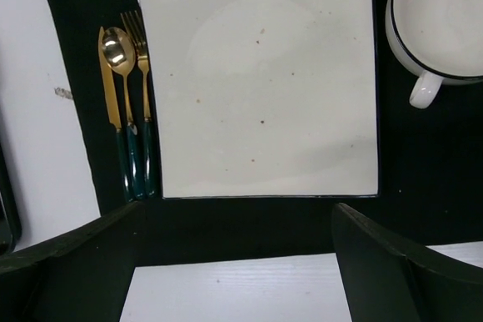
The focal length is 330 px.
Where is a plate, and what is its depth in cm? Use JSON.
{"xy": [263, 55], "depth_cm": 29.8}
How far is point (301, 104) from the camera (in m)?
0.292
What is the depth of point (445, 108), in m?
0.259
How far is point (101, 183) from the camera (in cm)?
38.7
